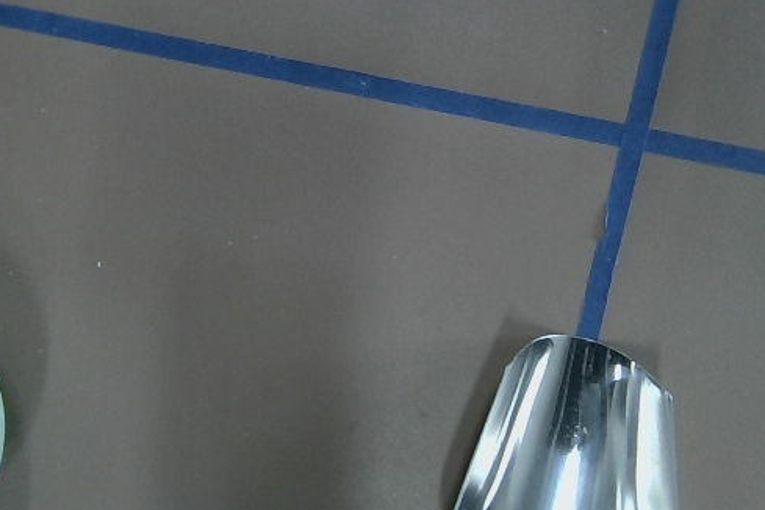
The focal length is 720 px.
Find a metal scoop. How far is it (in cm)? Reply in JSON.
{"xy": [565, 493], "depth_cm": 30.3}
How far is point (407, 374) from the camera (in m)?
0.324
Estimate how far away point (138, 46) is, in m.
0.319
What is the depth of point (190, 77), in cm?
31.9
